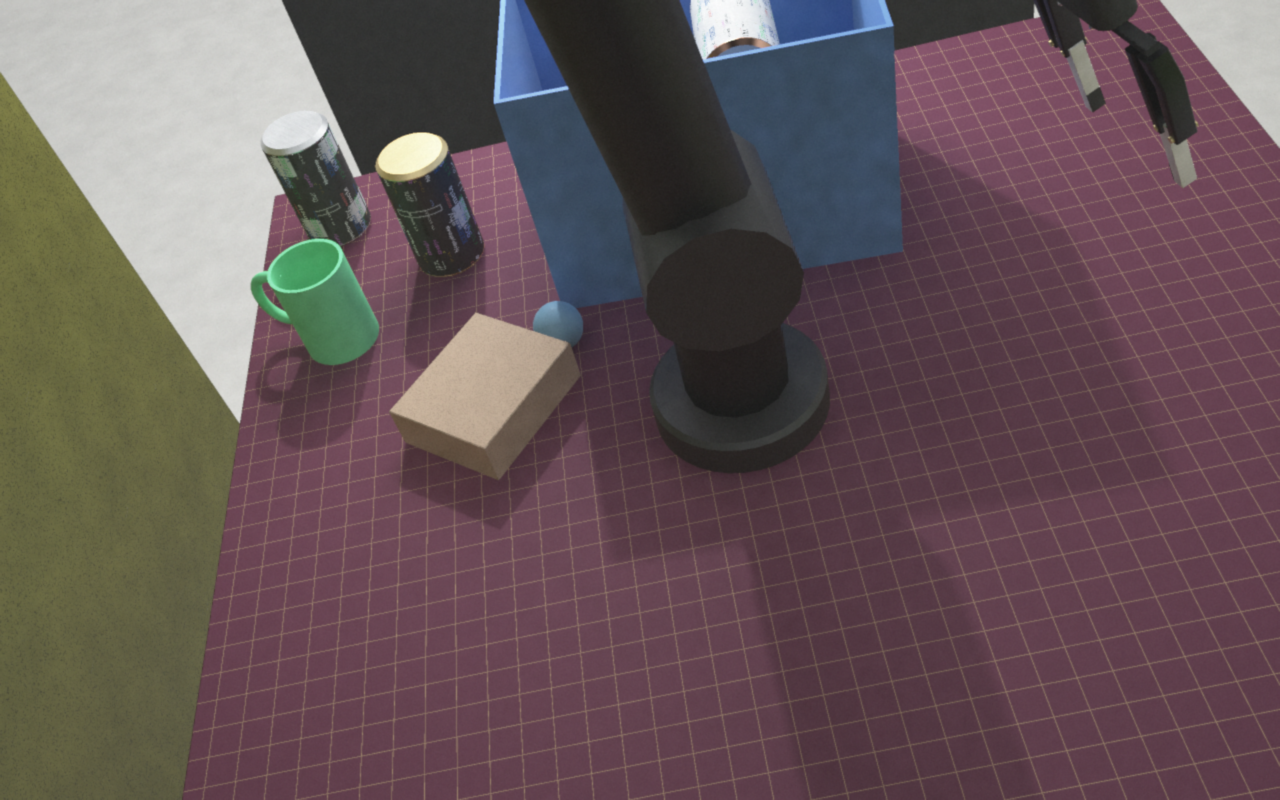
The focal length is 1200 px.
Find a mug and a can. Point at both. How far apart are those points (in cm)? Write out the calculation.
Mug: at (320, 307), depth ≈ 102.9 cm
Can: at (430, 204), depth ≈ 106.3 cm
Difference across the image ≈ 12.9 cm
Depth difference = 106.3 − 102.9 = 3.4 cm
Straight-line distance = √(difference across the image² + depth difference²) = √(12.9² + 3.4²) = 13.3 cm
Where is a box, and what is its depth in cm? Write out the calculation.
Position in the image: (486, 394)
Opposite edges: (437, 454), (533, 331)
Span in the image = √((533 − 437)² + (454 − 331)²) = 156 px
Real span ≈ 12.8 cm
Distance from the camera = focal length × real span ÷ span in the image = 1200 × 12.8 ÷ 156 = 98.5 cm
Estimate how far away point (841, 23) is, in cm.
108.8
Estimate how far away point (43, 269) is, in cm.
115.0
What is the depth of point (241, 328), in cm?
213.3
